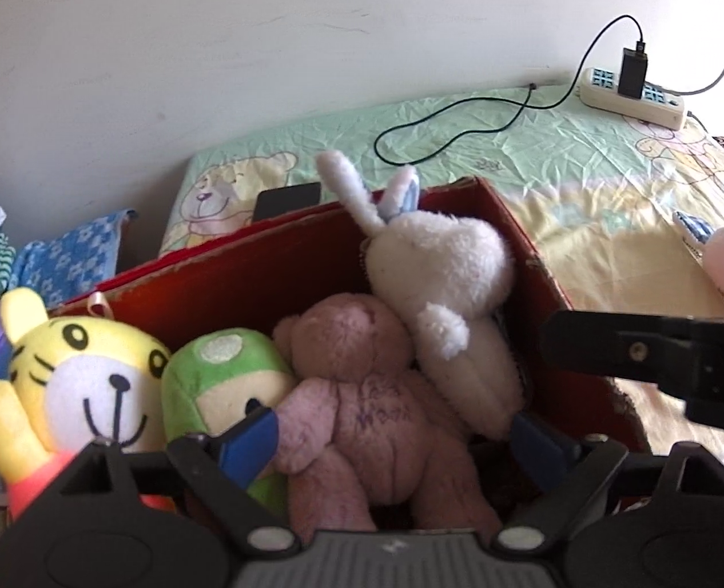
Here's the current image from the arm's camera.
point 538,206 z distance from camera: 39.4cm
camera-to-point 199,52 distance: 48.0cm
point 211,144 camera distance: 58.8cm
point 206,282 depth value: 23.4cm
